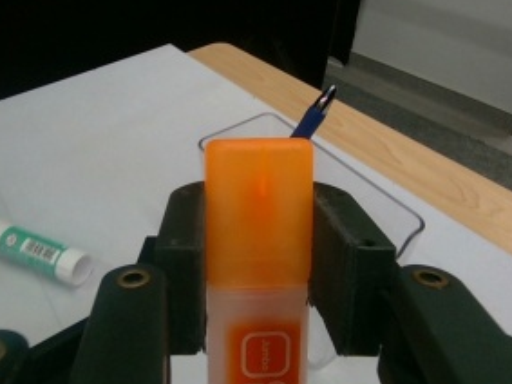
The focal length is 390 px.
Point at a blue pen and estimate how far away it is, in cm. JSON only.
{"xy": [313, 116], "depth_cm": 23.1}
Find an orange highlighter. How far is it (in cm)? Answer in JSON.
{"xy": [257, 185], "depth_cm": 9.0}
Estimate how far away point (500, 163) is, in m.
1.35
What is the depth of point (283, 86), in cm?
54.0
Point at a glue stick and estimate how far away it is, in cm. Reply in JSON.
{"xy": [15, 243], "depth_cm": 29.5}
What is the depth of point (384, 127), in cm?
46.0
